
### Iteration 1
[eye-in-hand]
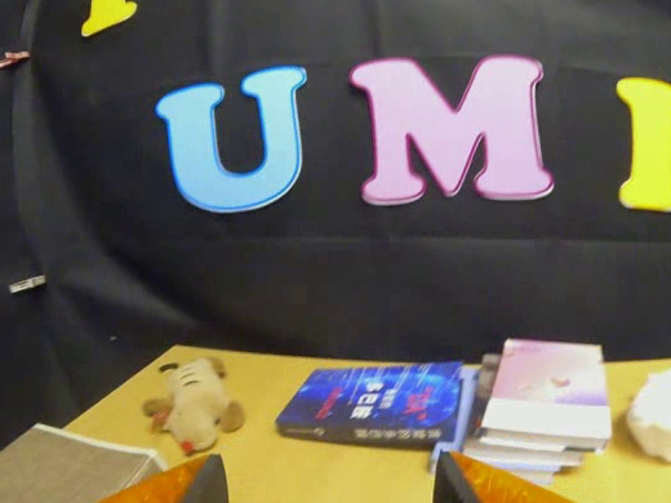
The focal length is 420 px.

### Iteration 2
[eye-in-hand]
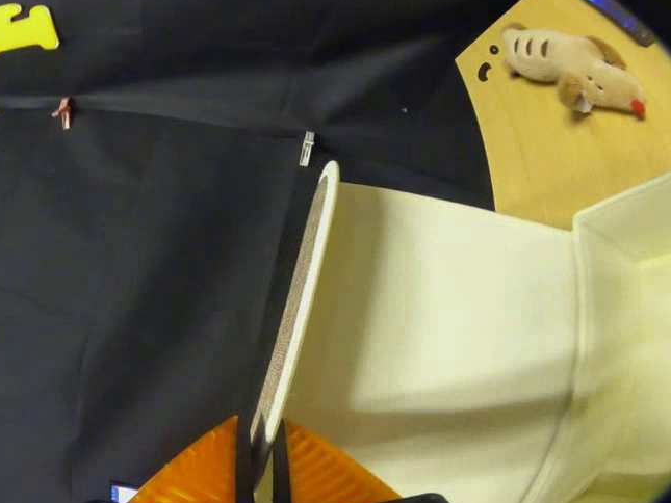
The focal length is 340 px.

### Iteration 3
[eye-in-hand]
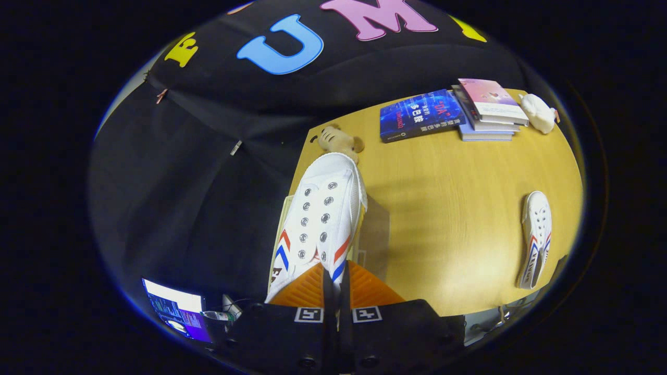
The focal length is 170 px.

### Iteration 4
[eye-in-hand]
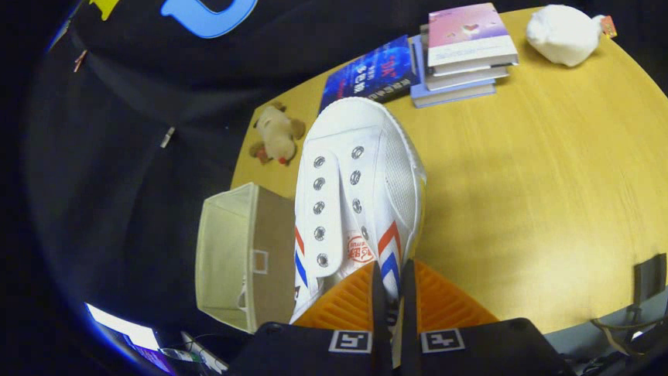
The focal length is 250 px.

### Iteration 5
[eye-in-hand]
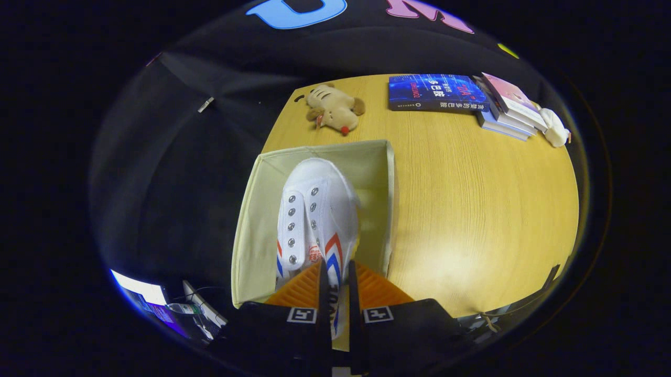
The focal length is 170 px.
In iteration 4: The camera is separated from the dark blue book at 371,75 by 51 centimeters.
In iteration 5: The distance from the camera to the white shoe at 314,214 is 15 centimeters.
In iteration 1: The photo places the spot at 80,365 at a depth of 99 centimeters.
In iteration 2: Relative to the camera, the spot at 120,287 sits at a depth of 64 centimeters.
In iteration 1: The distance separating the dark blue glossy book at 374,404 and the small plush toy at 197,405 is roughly 28 centimeters.
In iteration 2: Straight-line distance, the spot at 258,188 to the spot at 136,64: 51 centimeters.
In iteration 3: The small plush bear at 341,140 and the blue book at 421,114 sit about 28 centimeters from each other.
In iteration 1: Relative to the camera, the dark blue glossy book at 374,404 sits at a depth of 58 centimeters.
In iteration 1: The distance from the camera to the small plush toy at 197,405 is 61 centimeters.
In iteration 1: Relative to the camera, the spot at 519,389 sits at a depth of 51 centimeters.
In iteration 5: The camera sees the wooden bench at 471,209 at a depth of 25 centimeters.
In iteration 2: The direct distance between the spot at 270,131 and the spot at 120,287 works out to 58 centimeters.
